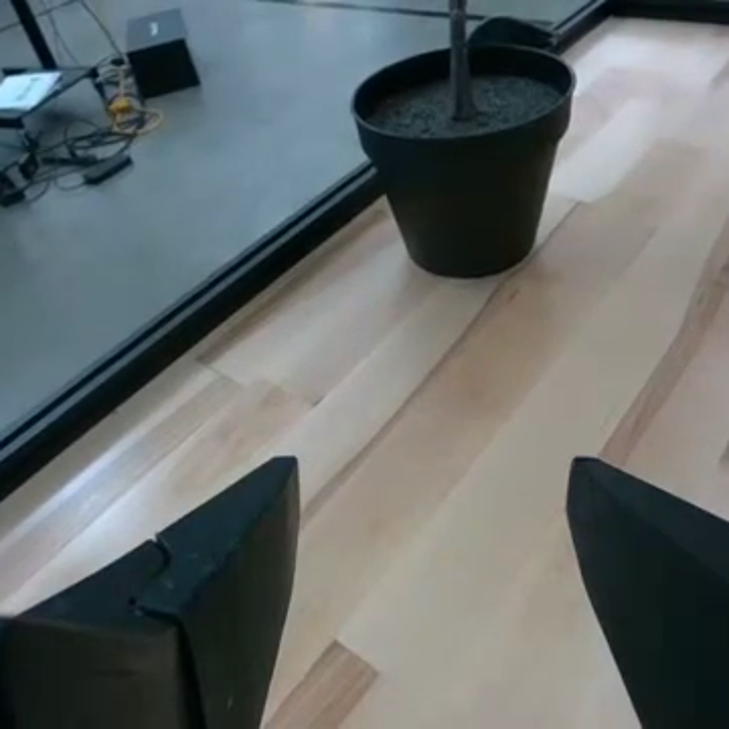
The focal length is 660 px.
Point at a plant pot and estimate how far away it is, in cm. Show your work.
Location: (466, 183)
Opposite edges: (371, 160), (553, 160)
Span in the image = 553 - 371 = 182 px
Real span: about 9.7 cm
Distance = focal length * real span / span in the image = 660 * 9.7 / 182 = 35.2 cm
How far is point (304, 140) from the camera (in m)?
2.528
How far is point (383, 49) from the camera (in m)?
3.059
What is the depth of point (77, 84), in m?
3.294
